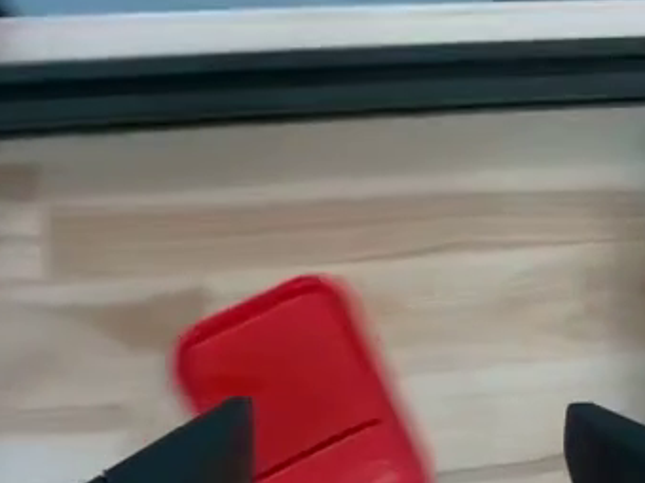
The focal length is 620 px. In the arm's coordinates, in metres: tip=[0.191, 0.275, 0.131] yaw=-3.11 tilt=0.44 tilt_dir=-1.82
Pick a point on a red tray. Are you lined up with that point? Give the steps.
Red tray: pixel (277, 351)
Spot straight below the gripper: (376, 409)
Error right in the image ≈ -0.024 m
Error up in the image ≈ 0.015 m
Image right, in the arm's axes = (cos(yaw), sin(yaw)) = (cos(-3.11), sin(-3.11)) = (-1.000, -0.032)
Image up, in the arm's axes = (-sin(yaw), cos(yaw)) = (0.032, -1.000)
Move = error right × image right + error up × image up = -0.024 × (-1.000, -0.032) + 0.015 × (0.032, -1.000) = (0.024, -0.014) m
Target = tip + move = (0.191, 0.275) + (0.024, -0.014) = (0.215, 0.261) m
Length of the move = √(0.024² + (-0.014)²) = 0.028 m
Lined up (within 0.02 m)? 0.028 ≥ 0.02, so no
